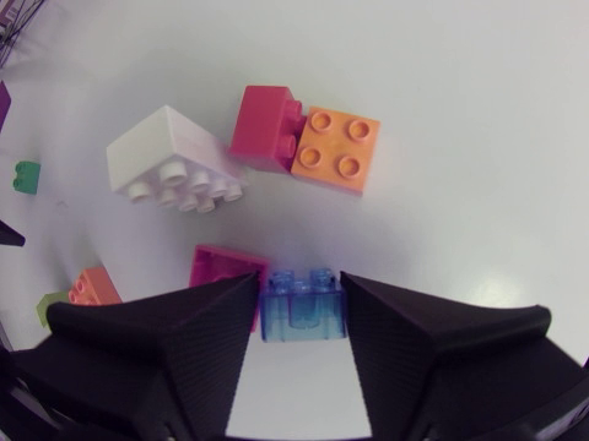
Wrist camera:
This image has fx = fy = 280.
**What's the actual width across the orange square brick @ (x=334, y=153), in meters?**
Around 0.030 m across.

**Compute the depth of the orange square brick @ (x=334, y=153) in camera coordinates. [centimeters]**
11.1 cm or so.

